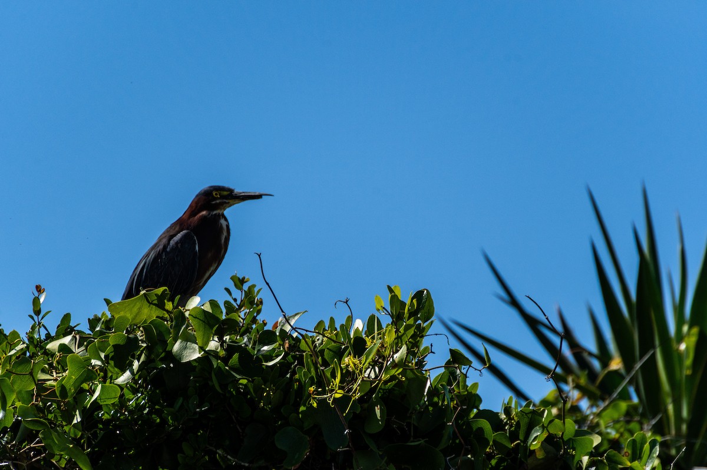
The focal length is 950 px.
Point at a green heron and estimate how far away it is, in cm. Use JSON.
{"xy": [188, 247], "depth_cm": 139.8}
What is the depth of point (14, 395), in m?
0.773
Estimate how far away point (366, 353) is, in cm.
76.9
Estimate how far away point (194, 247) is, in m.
1.400
